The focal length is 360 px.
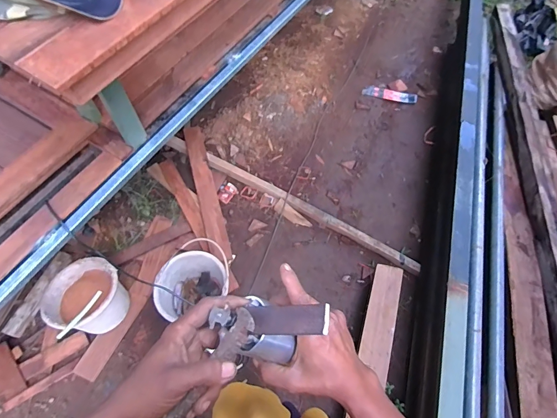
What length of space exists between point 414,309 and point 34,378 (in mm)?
1406

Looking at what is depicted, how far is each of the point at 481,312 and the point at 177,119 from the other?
1260 mm

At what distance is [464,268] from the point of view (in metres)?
1.212

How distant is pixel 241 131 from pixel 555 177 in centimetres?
149.7

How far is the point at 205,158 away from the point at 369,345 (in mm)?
1092

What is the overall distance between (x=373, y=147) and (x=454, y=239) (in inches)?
29.99

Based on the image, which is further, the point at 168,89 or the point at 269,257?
the point at 269,257

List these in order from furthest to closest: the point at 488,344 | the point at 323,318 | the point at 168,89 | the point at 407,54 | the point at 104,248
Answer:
the point at 407,54, the point at 104,248, the point at 488,344, the point at 168,89, the point at 323,318

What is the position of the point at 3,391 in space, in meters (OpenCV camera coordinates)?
(-0.904, 0.603, 1.256)

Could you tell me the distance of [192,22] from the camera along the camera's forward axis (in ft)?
4.109

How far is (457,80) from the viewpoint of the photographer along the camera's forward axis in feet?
5.686

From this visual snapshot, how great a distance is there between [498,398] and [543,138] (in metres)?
1.198

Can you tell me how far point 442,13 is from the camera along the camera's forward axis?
7.573ft

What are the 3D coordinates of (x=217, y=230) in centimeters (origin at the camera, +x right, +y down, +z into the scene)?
(-25.6, 9.0, 156.2)

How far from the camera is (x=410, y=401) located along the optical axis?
4.091 ft

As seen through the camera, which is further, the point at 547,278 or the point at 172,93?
the point at 547,278

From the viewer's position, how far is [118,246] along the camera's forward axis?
1.533 m

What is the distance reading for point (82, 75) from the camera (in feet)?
2.139

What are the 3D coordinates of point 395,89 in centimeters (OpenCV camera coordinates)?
(67.8, -69.1, 203.2)

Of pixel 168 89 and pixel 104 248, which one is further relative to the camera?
pixel 104 248

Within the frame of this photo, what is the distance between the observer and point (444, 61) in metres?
1.993

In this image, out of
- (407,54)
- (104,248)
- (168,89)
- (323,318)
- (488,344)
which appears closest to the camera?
(323,318)

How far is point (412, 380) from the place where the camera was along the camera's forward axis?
1.287 metres
